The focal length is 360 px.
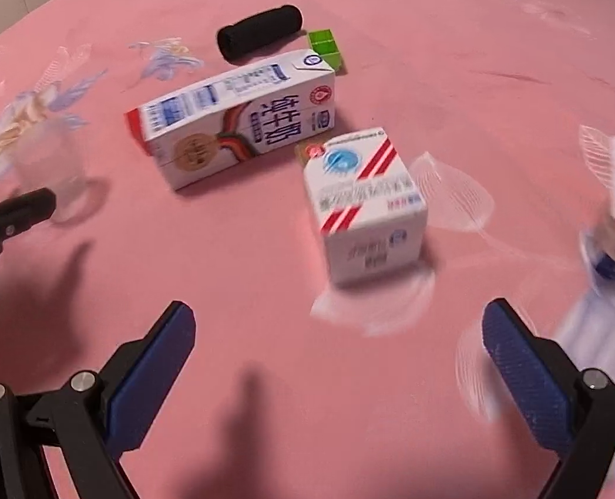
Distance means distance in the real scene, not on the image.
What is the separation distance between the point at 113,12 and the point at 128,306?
537 millimetres

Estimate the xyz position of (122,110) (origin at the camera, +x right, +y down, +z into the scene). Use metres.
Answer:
(-0.159, -0.111, 0.259)

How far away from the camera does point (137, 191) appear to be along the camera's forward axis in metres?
0.211

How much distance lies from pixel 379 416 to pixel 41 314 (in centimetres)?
18.4

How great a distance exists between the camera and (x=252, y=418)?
0.134m

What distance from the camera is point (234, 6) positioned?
368mm

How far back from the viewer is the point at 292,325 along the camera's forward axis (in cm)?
15.6

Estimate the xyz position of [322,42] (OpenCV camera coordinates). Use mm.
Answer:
(10, -165, 256)

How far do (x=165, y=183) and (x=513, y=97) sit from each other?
26.7 centimetres

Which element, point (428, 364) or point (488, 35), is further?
point (488, 35)

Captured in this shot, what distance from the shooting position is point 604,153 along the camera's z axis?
192 millimetres

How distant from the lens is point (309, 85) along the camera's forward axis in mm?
193

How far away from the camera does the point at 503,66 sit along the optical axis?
0.858 feet

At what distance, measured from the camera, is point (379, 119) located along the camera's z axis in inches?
9.02

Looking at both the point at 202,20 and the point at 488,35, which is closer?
the point at 488,35

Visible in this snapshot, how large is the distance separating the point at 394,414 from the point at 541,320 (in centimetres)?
8.0

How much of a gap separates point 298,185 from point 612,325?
0.190 m

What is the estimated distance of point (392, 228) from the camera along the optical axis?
0.454 ft

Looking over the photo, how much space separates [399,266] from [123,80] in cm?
30.0

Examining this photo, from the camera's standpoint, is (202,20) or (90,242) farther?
(202,20)

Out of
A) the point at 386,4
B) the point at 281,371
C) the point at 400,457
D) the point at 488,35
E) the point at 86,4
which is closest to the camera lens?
the point at 400,457

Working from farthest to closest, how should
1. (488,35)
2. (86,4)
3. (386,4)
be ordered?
(86,4) > (386,4) > (488,35)

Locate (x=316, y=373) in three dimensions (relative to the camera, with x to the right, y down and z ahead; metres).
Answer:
(0.003, 0.051, 0.143)
